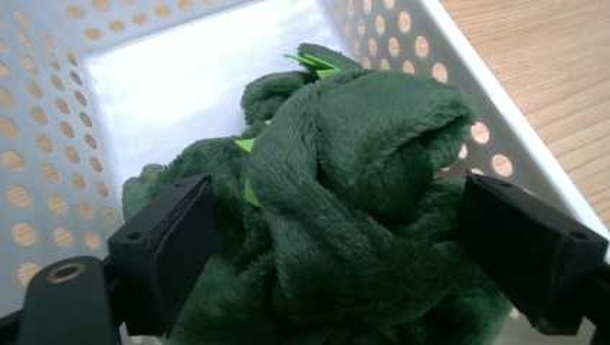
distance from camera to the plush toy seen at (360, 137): 8.0 cm
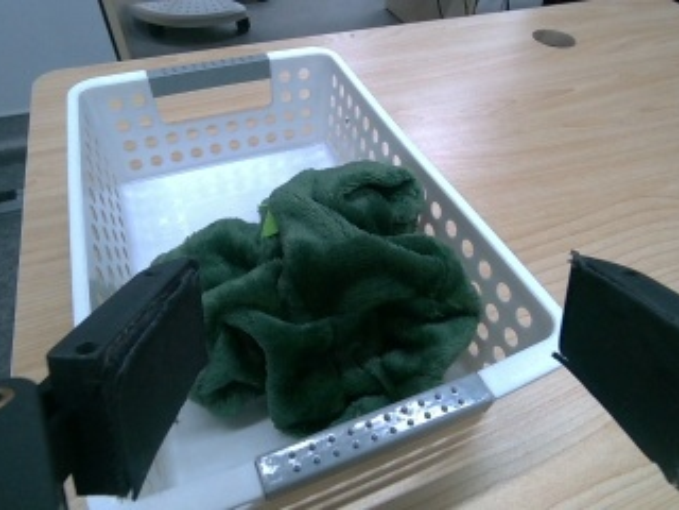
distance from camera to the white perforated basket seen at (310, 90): 33.1 cm
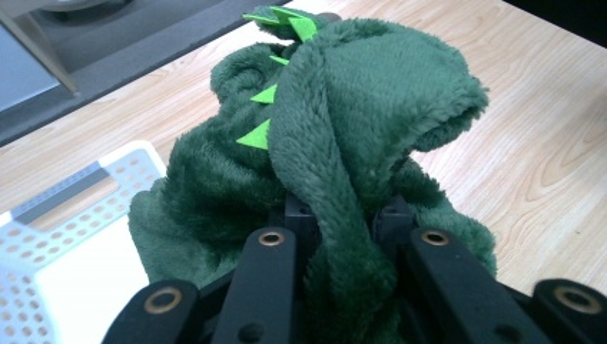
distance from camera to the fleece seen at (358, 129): 7.9 cm
